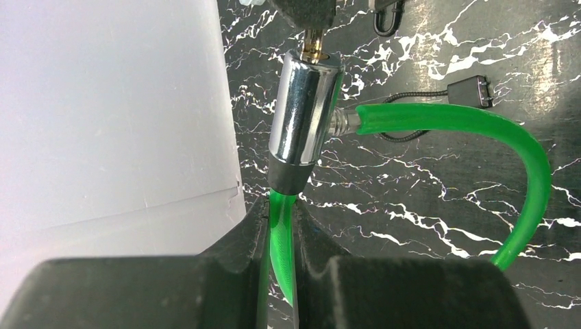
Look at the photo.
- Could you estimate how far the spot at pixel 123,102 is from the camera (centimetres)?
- 60.4 cm
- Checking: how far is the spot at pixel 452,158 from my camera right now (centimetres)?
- 34.3 cm
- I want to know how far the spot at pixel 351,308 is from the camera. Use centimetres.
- 3.0 cm
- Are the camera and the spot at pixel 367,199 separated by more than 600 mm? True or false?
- false
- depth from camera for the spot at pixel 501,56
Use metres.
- 0.288 m
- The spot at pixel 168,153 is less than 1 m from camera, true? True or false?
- true
